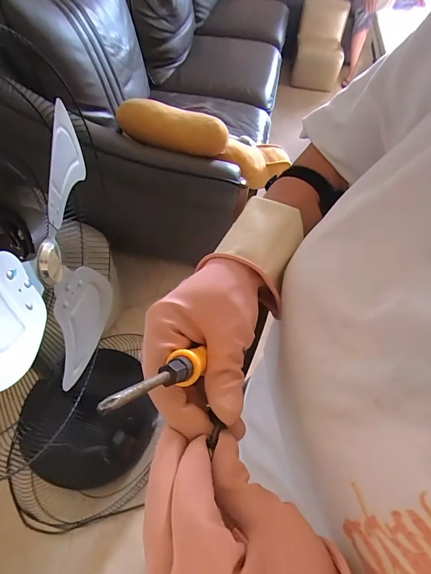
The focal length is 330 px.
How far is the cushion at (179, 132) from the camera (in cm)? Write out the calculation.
Endpoints: (116, 114), (227, 142)
Actual size ~ 33.0 cm
Size in the image = sqrt((227 - 116)**2 + (142 - 114)**2) = 114 px
Distance = focal length * actual size / size in the image = 330 * 33.0 / 114 = 95.5 cm
